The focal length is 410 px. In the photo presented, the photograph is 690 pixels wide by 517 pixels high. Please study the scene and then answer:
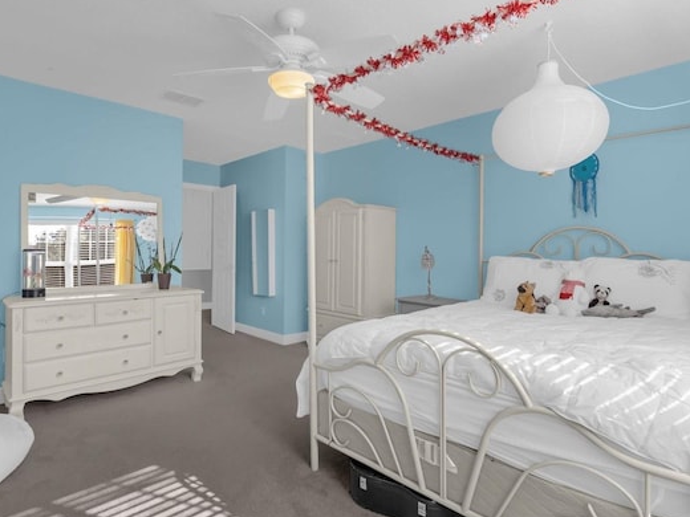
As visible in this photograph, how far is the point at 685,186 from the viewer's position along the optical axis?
2.93 m

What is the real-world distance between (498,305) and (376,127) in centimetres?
163

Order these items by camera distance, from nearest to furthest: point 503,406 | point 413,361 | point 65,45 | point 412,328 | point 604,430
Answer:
point 604,430 < point 503,406 < point 413,361 < point 412,328 < point 65,45

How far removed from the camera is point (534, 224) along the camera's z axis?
364 centimetres

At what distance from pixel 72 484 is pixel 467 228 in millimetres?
3579

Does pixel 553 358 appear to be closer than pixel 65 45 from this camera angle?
Yes

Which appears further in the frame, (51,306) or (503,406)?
(51,306)

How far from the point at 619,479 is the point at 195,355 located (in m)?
3.39

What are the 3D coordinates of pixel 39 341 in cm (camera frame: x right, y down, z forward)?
(-223, 60, 295)

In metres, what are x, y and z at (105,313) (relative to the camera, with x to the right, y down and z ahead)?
(-1.93, 0.44, 3.28)

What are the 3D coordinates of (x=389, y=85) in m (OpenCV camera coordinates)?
(0.35, -1.38, 3.28)

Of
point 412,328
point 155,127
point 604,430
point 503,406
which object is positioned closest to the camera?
point 604,430

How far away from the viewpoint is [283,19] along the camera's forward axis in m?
2.25

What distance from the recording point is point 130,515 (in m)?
1.91

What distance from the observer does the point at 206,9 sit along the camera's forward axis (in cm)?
223

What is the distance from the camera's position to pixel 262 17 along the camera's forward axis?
7.56 ft

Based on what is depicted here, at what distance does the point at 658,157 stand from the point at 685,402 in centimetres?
248

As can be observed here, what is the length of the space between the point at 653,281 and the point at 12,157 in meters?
4.75

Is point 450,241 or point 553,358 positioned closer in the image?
point 553,358

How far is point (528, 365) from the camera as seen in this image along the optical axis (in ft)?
4.97

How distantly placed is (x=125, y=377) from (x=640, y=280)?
3.89 meters

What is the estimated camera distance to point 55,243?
3.44 meters

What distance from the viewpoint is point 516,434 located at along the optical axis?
1.48m
